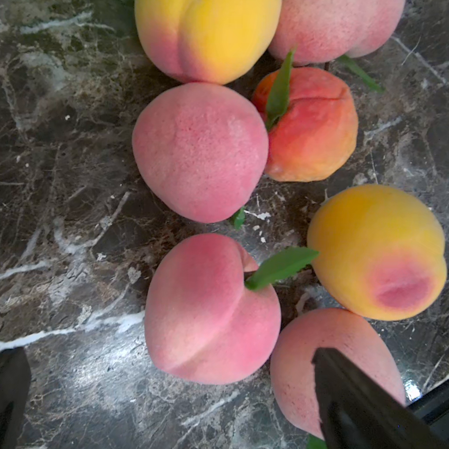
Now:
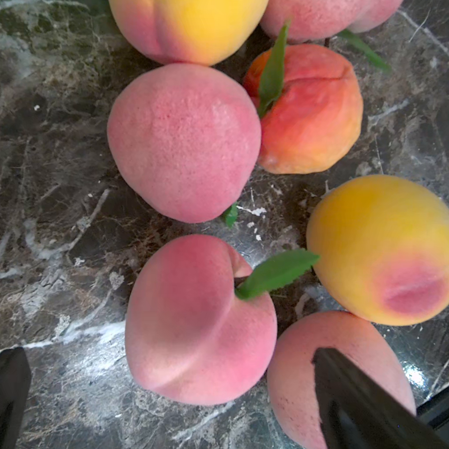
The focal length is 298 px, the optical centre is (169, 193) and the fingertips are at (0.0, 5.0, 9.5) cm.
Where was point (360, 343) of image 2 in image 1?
[355, 335]
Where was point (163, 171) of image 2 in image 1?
[184, 176]
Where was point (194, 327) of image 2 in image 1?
[209, 312]
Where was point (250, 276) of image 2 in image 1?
[256, 271]
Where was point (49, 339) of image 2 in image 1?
[72, 327]
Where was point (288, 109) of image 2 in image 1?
[292, 124]
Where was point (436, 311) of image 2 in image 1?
[424, 307]
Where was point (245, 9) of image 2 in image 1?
[256, 37]
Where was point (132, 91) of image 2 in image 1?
[157, 105]
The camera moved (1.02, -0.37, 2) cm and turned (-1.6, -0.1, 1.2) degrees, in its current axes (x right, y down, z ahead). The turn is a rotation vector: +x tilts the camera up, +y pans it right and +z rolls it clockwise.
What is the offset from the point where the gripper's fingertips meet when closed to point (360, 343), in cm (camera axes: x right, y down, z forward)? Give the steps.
Match in image 1: (355, 335)
Lens distortion: small
With the camera's turn undone = (355, 335) rotated by (1.6, 0.1, -1.2) degrees = (356, 321)
Shift in y = 321 − 343 = -22 px
Pixels from centre = 321 − 193 = 128 px
Depth = (focal length × move down − pixels from centre × move ahead) ÷ shift = (298 × (-0.37) − 128 × 2) ÷ (-22) = (-110.26 − 256) ÷ (-22) = -366.26 ÷ (-22) = 16.6 cm
Right of the camera ≈ 10.7 cm
Down from the camera ≈ 7.9 cm
Offset = (right, down, depth) − fingertips = (10.7, 7.9, 16.6) − (0.0, 5.0, 9.5) = (10.7, 2.9, 7.1) cm
Between the fingers? no
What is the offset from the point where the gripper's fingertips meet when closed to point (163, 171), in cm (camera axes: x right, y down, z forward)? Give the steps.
Match in image 1: (184, 176)
Lens distortion: small
With the camera's turn undone = (184, 176) rotated by (1.6, 0.1, -1.2) degrees = (184, 167)
Shift in x = 184 − 163 = 21 px
Pixels from centre = 184 − 169 = 15 px
Depth = (focal length × move right − pixels from centre × move ahead) ÷ shift = (298 × 1.02 − 15 × 2) ÷ 21 = (303.96 − 30) ÷ 21 = 273.96 ÷ 21 = 13.0 cm
Right of the camera = (x − centre x) × depth ÷ focal length = (163 − 169) × 13.0 ÷ 298 = -0.3 cm
Down from the camera = (y − centre y) × depth ÷ focal length = (171 − 193) × 13.0 ÷ 298 = -1.0 cm
Offset = (right, down, depth) − fingertips = (-0.3, -1.0, 13.0) − (0.0, 5.0, 9.5) = (-0.3, -6.0, 3.5) cm
Between the fingers? no
